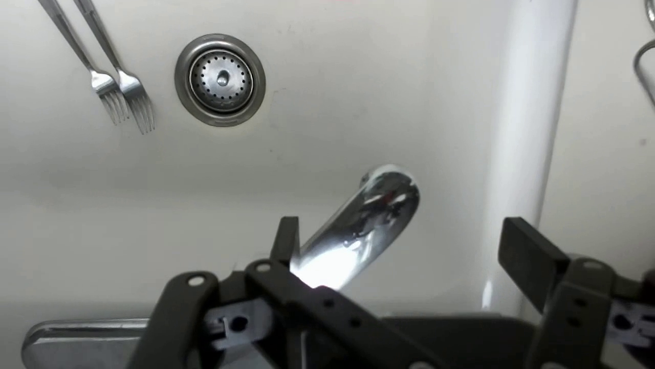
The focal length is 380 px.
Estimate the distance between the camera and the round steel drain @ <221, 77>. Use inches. 19.0in
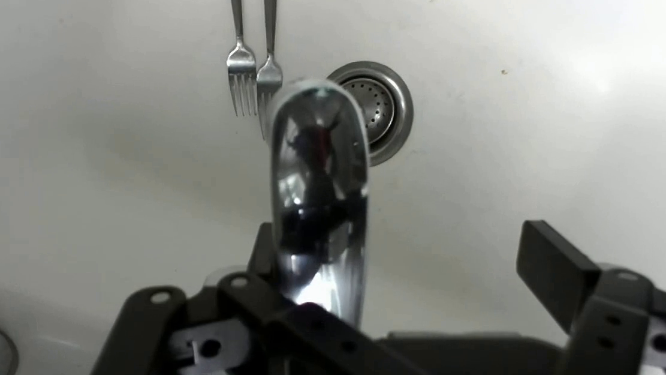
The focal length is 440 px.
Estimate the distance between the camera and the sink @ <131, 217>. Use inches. 17.2in
